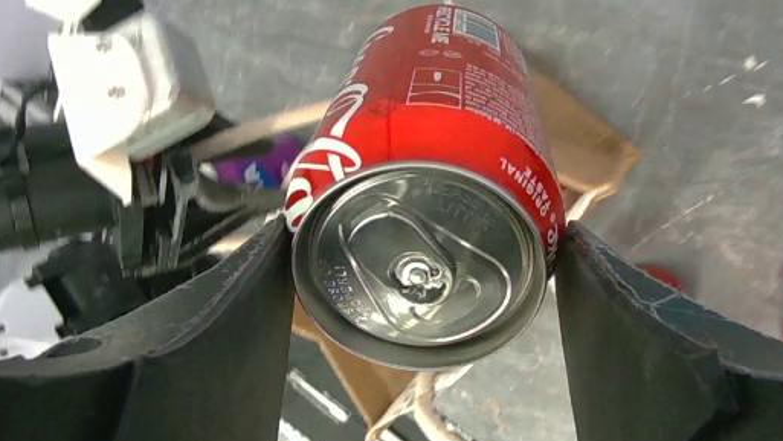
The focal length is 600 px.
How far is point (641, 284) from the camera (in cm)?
10.0
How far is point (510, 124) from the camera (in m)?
0.131
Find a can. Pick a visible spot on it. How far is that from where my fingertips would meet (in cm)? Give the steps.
Where the fingertips would meet: at (428, 240), depth ≈ 14.9 cm
Can: at (425, 215), depth ≈ 12.1 cm
Forward = object depth - fingertip depth = 12.1 - 14.9 = -2.8 cm
Right of the fingertips ≈ 0.0 cm
Down from the fingertips ≈ -0.8 cm
Straight-line distance = √(forward² + right² + down²) = √((-2.8)² + 0.0² + (-0.8)²) = 2.9 cm
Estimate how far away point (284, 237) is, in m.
0.132
